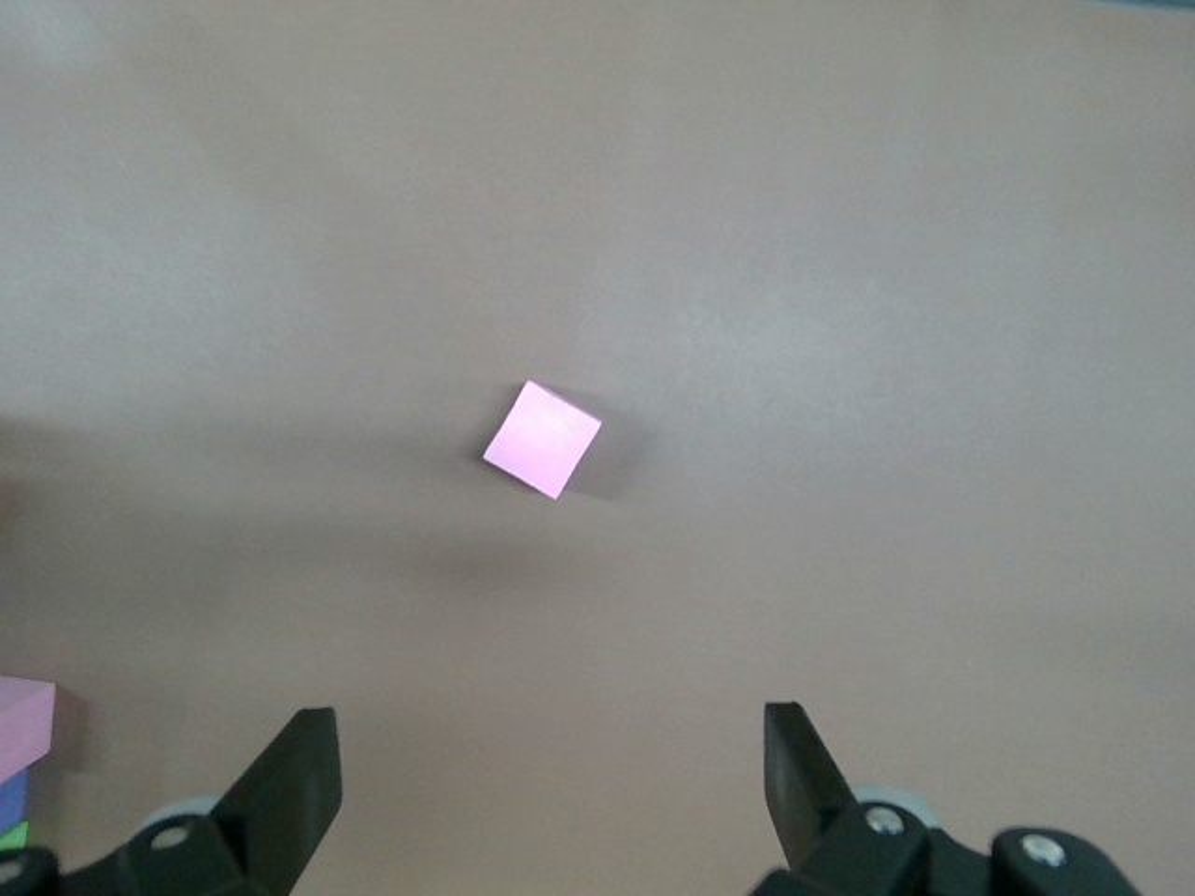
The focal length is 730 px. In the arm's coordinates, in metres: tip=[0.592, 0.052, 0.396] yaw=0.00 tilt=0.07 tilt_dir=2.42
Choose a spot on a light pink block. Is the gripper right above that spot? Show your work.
Light pink block: pixel (542, 443)
Spot straight below the gripper: (609, 491)
Offset right in the image ≈ -0.044 m
Offset up in the image ≈ 0.042 m
Image right, in the arm's axes = (cos(yaw), sin(yaw)) = (cos(0.00), sin(0.00)) = (1.000, 0.000)
Image up, in the arm's axes = (-sin(yaw), cos(yaw)) = (0.000, 1.000)
Move = offset right × image right + offset up × image up = -0.044 × (1.000, 0.000) + 0.042 × (0.000, 1.000) = (-0.044, 0.042) m
New position = tip + move = (0.592, 0.052) + (-0.044, 0.042) = (0.548, 0.094) m
Distance to move = √((-0.044)² + 0.042²) = 0.061 m
Lined up (within 0.02 m)? 0.061 ≥ 0.02, so no
